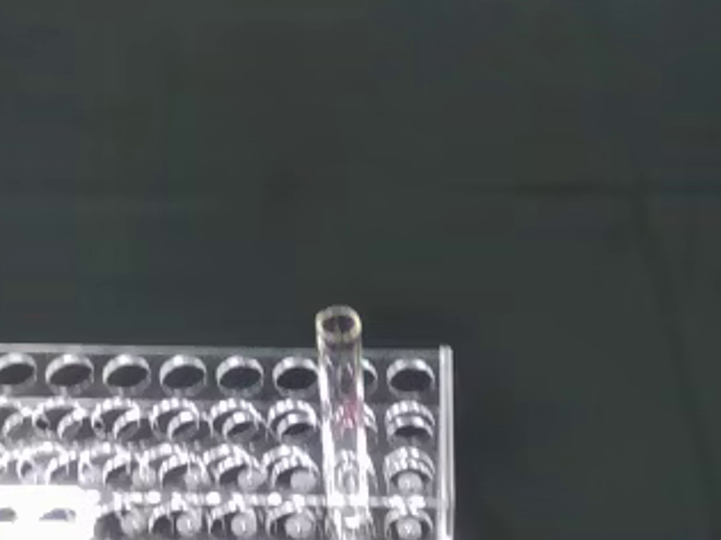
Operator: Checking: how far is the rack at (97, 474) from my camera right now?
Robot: The rack at (97, 474) sits about 59.4 cm away.
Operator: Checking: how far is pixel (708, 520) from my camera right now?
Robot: Pixel (708, 520) sits about 62.1 cm away.
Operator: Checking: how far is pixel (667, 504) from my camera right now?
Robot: Pixel (667, 504) sits about 62.7 cm away.
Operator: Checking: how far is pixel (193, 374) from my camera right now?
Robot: Pixel (193, 374) sits about 62.6 cm away.
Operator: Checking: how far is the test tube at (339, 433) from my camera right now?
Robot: The test tube at (339, 433) sits about 54.1 cm away.
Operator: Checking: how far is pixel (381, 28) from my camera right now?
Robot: Pixel (381, 28) sits about 92.8 cm away.
